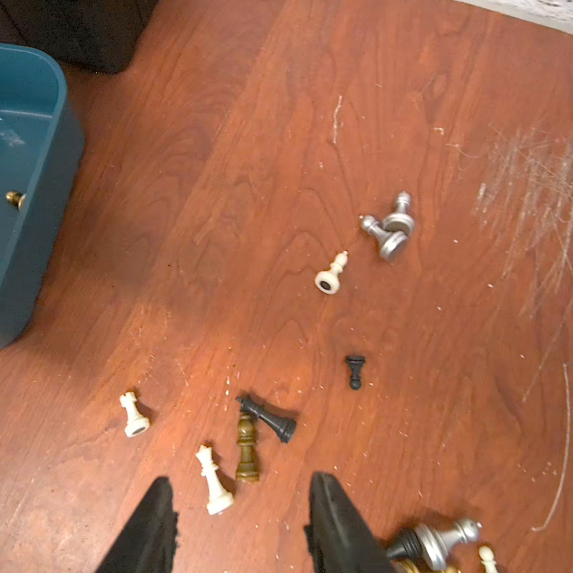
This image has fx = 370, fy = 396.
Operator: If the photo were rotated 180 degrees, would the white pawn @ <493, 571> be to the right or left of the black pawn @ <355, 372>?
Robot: left
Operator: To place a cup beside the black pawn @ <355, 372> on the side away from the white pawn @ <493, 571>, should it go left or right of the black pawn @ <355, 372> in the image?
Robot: left
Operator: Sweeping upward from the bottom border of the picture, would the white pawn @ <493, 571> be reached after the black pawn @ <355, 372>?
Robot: no
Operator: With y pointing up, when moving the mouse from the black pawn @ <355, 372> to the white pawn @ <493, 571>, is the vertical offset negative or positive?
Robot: negative
